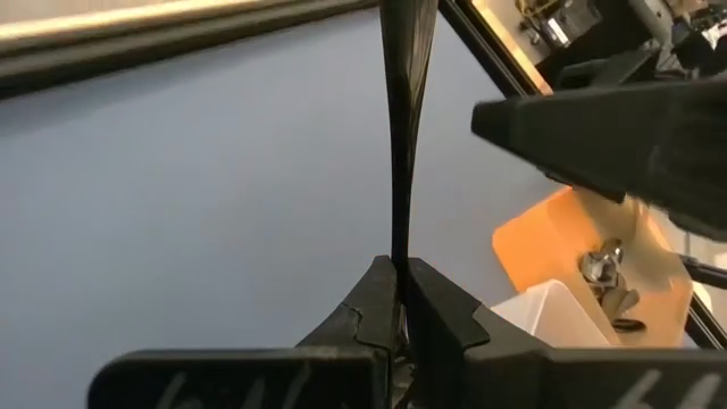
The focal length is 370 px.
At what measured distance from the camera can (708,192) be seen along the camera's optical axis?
97mm

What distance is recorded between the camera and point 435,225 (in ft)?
1.075

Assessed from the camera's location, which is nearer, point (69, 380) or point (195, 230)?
point (69, 380)

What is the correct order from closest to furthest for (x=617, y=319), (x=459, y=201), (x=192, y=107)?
(x=192, y=107), (x=459, y=201), (x=617, y=319)

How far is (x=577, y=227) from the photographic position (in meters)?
0.461

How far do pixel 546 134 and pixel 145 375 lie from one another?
114 millimetres

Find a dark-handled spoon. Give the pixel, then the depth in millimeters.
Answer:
(400, 136), 88 millimeters

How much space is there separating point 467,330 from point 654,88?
0.087 metres

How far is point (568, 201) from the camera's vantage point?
0.475m

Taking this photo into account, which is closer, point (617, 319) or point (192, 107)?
point (192, 107)

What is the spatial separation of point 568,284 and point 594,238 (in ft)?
0.667

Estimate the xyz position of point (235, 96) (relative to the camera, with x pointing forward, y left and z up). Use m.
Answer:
(0.265, 0.095, 0.081)

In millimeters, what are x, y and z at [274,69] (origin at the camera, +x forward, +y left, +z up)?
(296, 75, 112)

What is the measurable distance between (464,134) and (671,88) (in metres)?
0.324

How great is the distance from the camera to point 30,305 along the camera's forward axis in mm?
159

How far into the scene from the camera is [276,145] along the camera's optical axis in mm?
267

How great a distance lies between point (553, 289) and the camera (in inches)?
11.24

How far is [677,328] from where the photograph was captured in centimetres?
35.9
